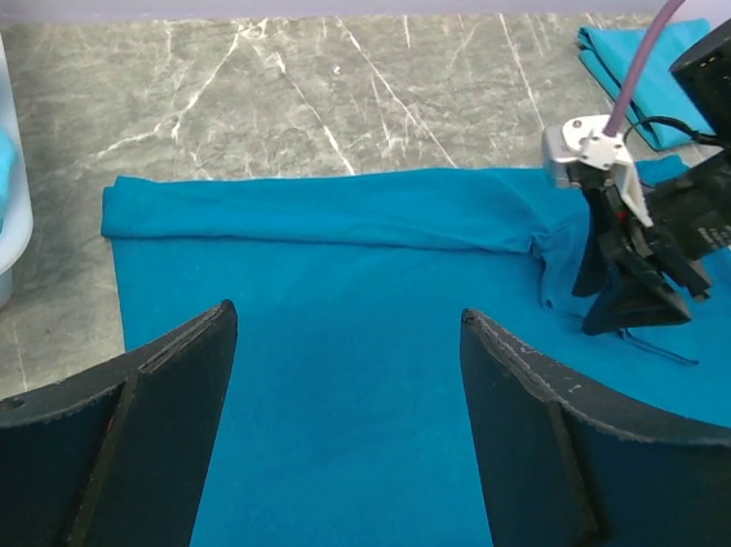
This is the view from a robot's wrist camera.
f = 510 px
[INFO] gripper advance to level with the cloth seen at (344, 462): 3.1 cm.
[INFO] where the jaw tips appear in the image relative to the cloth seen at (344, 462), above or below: Above.
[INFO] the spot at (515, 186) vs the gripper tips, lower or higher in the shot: Higher.
